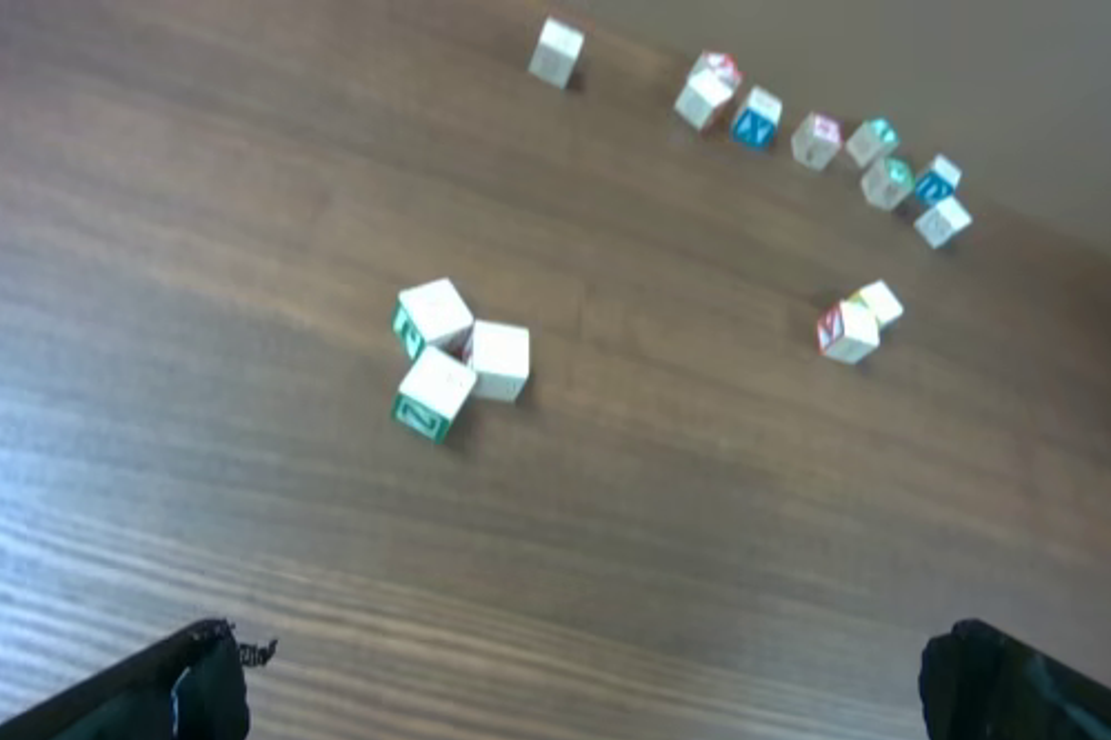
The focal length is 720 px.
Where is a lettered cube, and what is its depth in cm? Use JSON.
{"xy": [434, 390], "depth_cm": 35.3}
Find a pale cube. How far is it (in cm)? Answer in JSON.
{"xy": [558, 47], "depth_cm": 52.2}
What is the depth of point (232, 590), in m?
0.307
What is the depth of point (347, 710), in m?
0.304
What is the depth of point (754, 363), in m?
0.492
